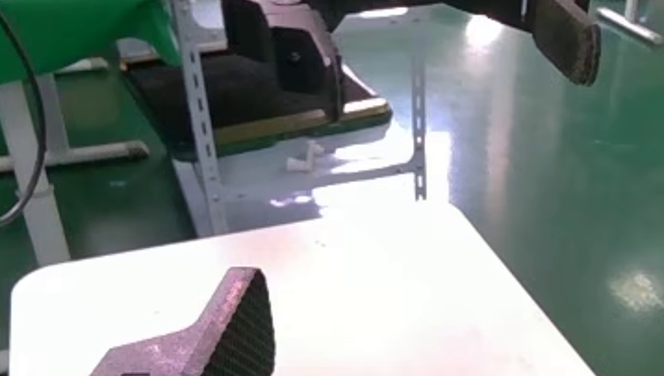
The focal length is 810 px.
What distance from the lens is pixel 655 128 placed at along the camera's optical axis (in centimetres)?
262.3

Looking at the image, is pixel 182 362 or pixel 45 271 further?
pixel 45 271

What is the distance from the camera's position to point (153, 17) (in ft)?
4.83

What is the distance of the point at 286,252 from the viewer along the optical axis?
1.04 metres

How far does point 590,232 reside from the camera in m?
2.12

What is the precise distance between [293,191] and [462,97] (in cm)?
136.4

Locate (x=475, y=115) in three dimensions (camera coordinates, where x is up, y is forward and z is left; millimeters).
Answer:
(254, 2821, -507)

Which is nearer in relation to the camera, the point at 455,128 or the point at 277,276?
the point at 277,276

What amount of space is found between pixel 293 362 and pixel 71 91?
2.40 meters

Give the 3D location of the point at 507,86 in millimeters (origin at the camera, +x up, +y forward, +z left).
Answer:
(385, 3016, -662)

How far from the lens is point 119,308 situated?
0.97m

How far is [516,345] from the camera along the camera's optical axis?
2.716 feet

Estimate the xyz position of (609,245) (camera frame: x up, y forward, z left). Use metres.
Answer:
(-0.150, 2.059, -0.734)

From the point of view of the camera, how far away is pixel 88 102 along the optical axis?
2.94 meters

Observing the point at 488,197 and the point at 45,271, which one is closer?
the point at 45,271

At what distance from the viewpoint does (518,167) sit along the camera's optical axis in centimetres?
247.1

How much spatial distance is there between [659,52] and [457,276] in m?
2.63

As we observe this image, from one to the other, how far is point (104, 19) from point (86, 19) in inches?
1.11

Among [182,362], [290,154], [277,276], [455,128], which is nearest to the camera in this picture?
[182,362]

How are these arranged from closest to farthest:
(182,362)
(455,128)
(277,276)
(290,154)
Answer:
(182,362), (277,276), (290,154), (455,128)

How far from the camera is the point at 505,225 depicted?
2.20 metres

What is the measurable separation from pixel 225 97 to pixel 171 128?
22.1 centimetres

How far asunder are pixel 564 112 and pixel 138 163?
1.41 metres
